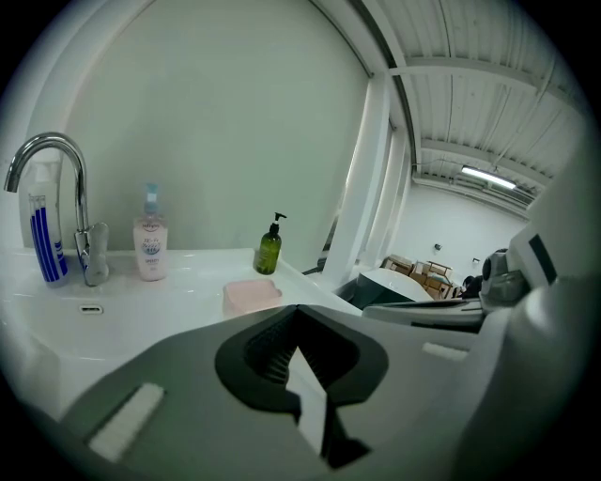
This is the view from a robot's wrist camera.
Check if the point at [347, 256] is closer to camera than the point at [215, 190].

no

Check if the point at [405, 185] is closer to camera than the point at [380, 209].

no

Check if the point at [167, 220] is closer to camera than the point at [265, 148].

yes

Give the 3D distance separating the point at [167, 220] and the point at [318, 254].

approximately 105.1 centimetres

how far apart the point at [380, 209] and the point at [265, 148]

approximately 183.7 centimetres

What distance separates the point at [318, 254] from the camera?

approximately 120.1 centimetres

Length of the straight line joining the point at [347, 256] and the point at [405, 185]?

approximately 236.4 centimetres

